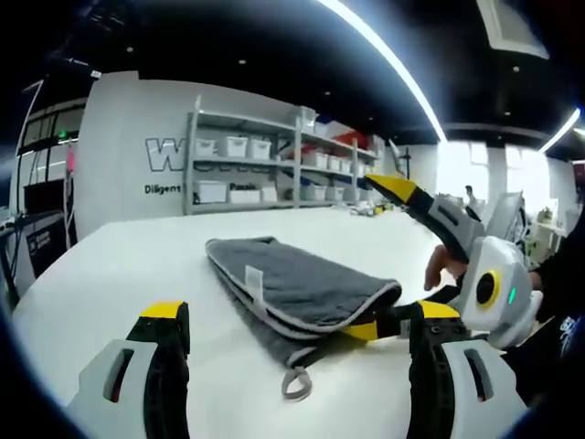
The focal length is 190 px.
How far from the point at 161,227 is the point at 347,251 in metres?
0.72

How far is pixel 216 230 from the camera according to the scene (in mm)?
675

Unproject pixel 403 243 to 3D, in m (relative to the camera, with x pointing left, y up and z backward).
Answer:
(-0.336, -0.077, -0.538)

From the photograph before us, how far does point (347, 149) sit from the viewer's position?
3.69 meters

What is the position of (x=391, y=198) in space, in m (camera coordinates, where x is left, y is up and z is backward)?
(-0.089, 0.020, -0.165)

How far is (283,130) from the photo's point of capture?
2702mm

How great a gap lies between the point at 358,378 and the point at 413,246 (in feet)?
1.61

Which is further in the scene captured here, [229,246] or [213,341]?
[229,246]

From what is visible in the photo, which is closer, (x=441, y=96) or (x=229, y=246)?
(x=229, y=246)

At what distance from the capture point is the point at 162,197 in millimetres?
2134

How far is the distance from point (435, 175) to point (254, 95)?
5098 mm

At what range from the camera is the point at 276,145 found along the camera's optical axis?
316.1 centimetres

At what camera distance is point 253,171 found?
3.00 meters

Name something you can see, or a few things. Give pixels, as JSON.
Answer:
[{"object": "table", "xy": [110, 274]}]

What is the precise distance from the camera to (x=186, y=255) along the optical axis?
390 millimetres

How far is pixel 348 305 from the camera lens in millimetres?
181

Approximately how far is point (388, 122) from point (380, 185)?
508.5cm

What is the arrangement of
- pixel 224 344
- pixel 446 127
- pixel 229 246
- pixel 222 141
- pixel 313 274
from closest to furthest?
1. pixel 224 344
2. pixel 313 274
3. pixel 229 246
4. pixel 222 141
5. pixel 446 127
